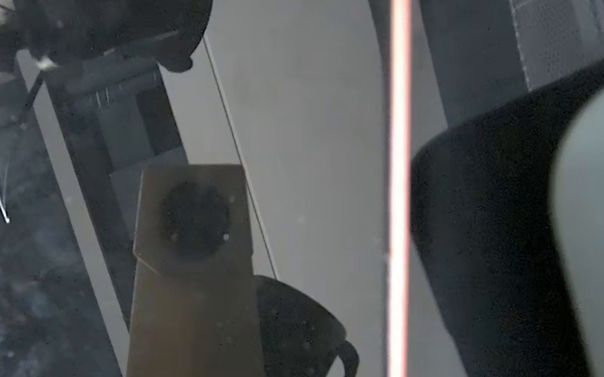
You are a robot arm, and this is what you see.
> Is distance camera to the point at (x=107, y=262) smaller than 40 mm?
No.
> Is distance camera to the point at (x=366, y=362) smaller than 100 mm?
Yes.
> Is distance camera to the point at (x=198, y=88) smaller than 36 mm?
No.
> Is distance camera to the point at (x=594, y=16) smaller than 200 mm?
Yes.
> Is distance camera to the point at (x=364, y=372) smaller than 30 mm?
No.
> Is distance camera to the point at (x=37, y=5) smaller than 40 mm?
No.
